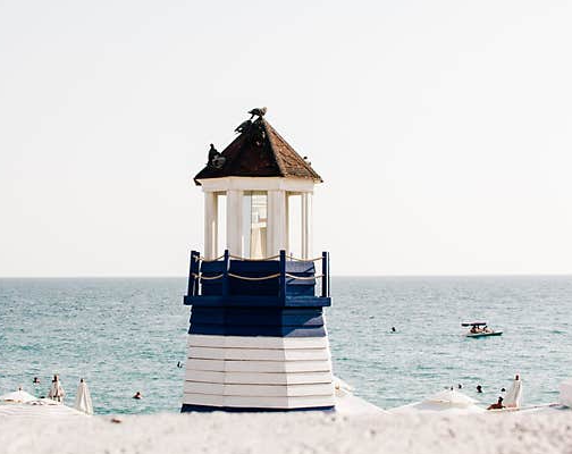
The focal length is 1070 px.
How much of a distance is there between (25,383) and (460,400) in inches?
1582

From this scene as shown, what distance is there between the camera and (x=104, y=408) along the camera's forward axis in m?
52.5

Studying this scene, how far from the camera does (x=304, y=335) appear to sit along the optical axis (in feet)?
63.5

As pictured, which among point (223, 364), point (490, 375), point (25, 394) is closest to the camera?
point (223, 364)

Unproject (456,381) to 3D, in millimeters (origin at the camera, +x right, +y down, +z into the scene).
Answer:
(10278, 9319, 64629)

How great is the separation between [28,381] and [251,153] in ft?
154

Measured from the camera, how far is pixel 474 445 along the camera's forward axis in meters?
9.30

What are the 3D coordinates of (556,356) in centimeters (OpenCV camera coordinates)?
(1999, 961, 7907)

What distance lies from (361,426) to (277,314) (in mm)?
9284

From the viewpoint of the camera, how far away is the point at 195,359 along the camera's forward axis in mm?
19665

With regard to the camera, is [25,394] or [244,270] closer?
[244,270]

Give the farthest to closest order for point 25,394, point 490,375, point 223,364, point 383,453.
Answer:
point 490,375, point 25,394, point 223,364, point 383,453

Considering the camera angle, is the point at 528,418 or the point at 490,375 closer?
the point at 528,418

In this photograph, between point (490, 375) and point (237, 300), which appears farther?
point (490, 375)

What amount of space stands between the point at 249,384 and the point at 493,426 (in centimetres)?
944

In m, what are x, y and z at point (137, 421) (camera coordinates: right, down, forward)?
(-1.41, 1.85, 10.34)

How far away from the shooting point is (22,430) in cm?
998

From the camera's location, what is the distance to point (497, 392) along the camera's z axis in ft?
189

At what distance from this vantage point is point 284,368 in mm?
18987

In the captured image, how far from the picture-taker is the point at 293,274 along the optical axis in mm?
19698

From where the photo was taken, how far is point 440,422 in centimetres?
1019

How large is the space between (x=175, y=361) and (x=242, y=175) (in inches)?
2219

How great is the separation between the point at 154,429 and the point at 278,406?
29.7ft
